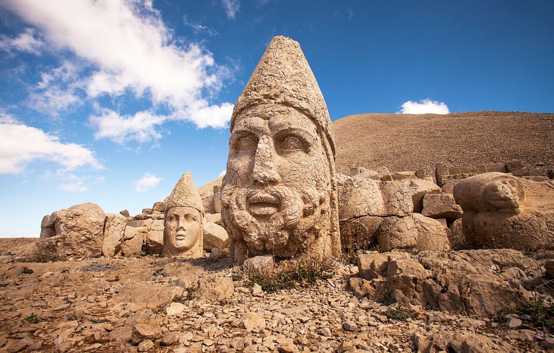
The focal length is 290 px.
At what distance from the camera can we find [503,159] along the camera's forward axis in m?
21.4

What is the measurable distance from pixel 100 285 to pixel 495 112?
53.9 metres

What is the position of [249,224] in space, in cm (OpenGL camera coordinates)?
(-35, -60, -368)

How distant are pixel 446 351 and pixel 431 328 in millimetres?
391

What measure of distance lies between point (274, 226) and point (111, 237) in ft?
18.7

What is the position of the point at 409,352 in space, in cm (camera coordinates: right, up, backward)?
(85, -114, -190)

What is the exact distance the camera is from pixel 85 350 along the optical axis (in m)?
2.13

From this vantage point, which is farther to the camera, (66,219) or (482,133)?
(482,133)

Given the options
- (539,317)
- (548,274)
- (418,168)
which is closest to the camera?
(539,317)

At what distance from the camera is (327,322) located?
240cm

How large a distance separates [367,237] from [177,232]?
4283 millimetres

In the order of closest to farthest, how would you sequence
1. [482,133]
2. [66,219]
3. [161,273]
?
[161,273]
[66,219]
[482,133]

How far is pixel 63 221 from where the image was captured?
6.74 m

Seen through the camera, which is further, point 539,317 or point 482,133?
point 482,133

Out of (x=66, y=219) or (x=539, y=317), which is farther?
(x=66, y=219)

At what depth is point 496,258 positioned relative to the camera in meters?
3.04

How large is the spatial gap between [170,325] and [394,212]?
356 centimetres

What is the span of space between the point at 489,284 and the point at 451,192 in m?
7.68

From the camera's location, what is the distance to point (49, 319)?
2709mm

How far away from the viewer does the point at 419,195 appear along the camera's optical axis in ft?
24.7

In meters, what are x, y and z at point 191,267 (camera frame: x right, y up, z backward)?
(-1.36, -1.45, -4.70)

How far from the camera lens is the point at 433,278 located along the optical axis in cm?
262

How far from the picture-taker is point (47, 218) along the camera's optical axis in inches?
273
